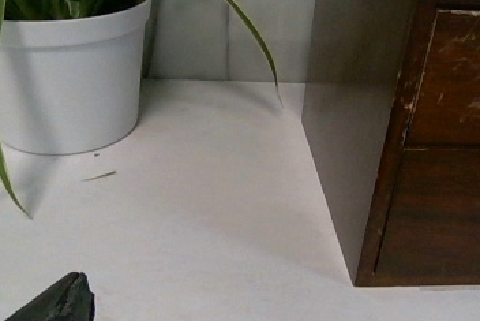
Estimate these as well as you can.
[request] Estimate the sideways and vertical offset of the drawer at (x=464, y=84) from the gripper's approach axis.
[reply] It's 0.101 m to the right and 0.029 m down in the gripper's frame.
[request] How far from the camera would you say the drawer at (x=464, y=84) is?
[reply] Estimated at 0.294 m.
